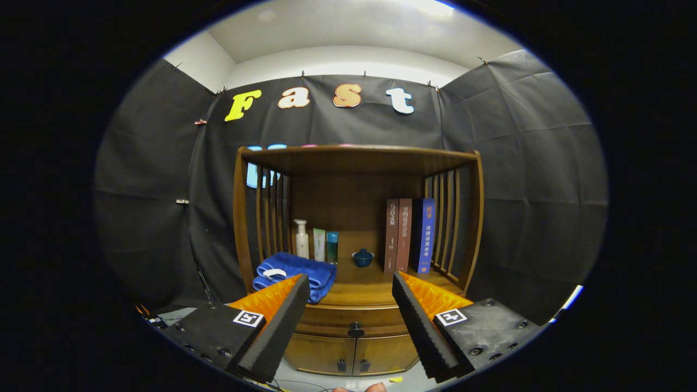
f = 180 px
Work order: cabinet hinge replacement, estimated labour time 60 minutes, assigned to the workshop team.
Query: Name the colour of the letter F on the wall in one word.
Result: Yellow
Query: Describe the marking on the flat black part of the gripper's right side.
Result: A black-and-white square marker
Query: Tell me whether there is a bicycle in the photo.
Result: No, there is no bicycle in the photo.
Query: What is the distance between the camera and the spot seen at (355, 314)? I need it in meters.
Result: 0.33
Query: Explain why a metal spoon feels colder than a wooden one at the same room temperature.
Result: Metal conducts heat away from your hand faster than wood does.
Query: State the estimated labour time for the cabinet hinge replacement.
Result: The estimated labour time is 60 minutes.
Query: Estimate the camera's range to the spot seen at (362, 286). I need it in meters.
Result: 0.44
